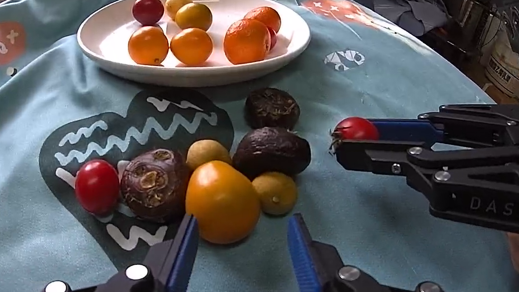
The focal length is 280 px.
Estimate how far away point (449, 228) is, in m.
0.156
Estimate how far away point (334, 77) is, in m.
0.258
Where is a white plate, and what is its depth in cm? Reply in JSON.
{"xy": [105, 32], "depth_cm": 27.3}
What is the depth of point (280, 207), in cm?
15.0
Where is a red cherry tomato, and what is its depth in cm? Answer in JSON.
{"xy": [97, 179], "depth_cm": 13.5}
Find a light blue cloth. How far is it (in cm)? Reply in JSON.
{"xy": [7, 159], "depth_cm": 15.2}
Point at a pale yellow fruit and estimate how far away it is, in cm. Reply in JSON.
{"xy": [276, 190], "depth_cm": 14.8}
